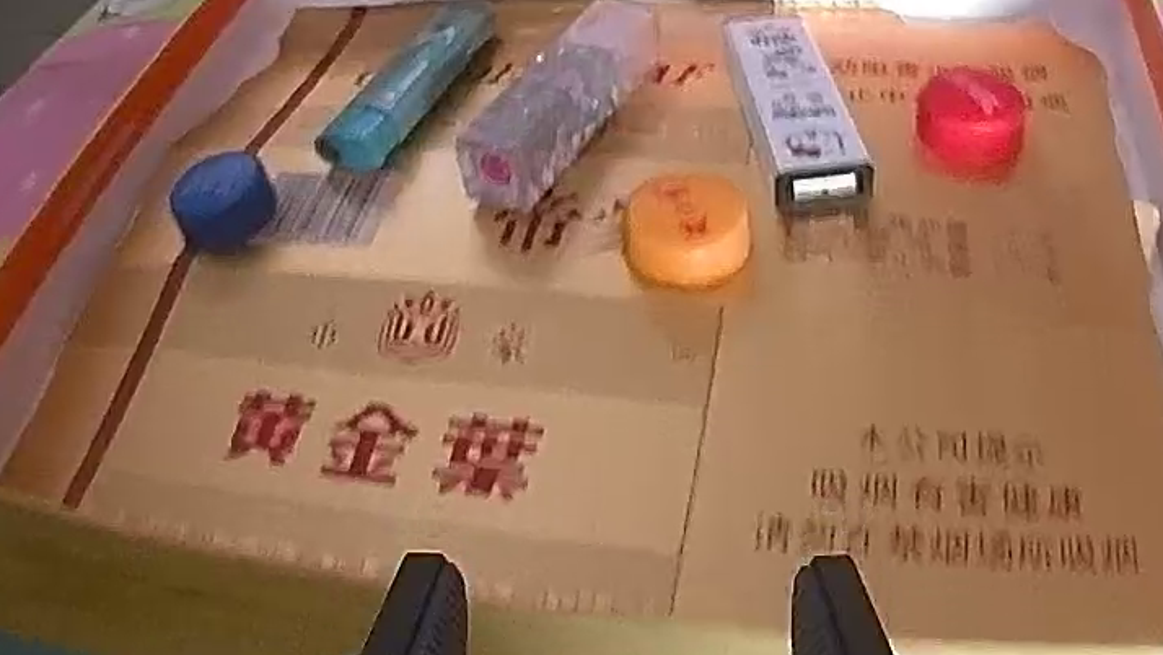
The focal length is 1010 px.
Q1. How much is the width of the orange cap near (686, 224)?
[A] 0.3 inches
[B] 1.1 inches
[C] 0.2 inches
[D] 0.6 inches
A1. B

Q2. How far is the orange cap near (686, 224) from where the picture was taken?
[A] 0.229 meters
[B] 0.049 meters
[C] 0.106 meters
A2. A

